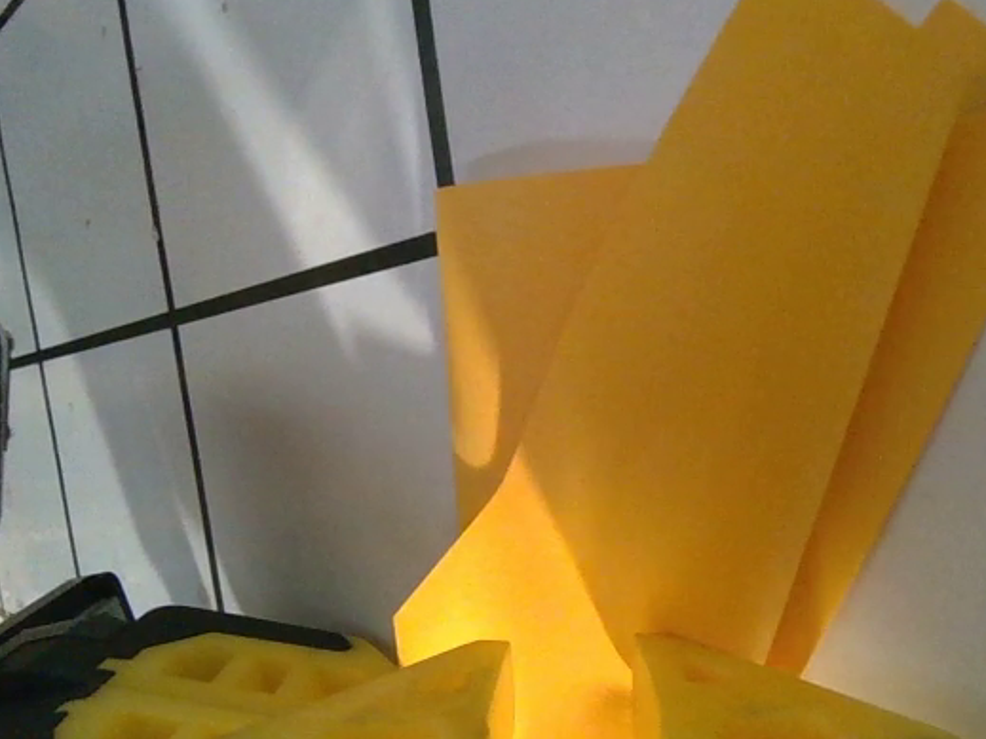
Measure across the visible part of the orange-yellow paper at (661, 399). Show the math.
Physical span: about 3.6 cm
Endpoints: (557, 345), (824, 485)
Apparent span = sqrt((824 - 557)^2 + (485 - 345)^2) = 301 px
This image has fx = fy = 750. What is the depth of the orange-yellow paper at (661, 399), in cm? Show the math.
Distance from the camera = focal length * physical span / apparent span = 750 * 3.6 / 301 = 9.0 cm
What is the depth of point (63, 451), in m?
0.241
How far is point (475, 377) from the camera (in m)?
0.115
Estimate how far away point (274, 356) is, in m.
0.154
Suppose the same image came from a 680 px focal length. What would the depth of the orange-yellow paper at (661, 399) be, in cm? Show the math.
Distance from the camera = focal length * physical span / apparent span = 680 * 3.6 / 301 = 8.1 cm
